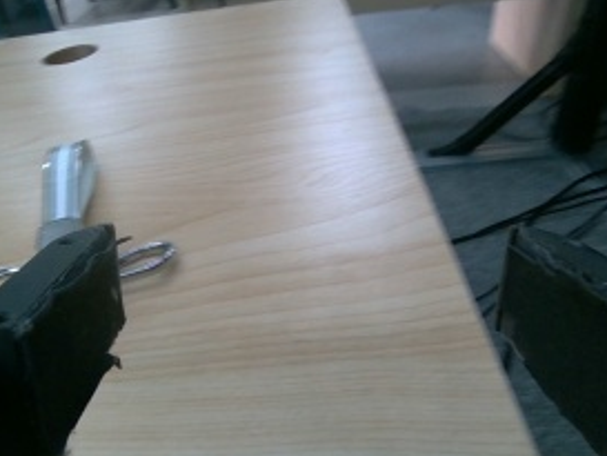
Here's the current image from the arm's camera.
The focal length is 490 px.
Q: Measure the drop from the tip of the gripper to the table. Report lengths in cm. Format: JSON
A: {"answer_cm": 5.2}
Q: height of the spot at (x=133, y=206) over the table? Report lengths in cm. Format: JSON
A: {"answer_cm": 0.0}
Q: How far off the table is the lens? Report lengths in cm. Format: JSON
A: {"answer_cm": 12.8}
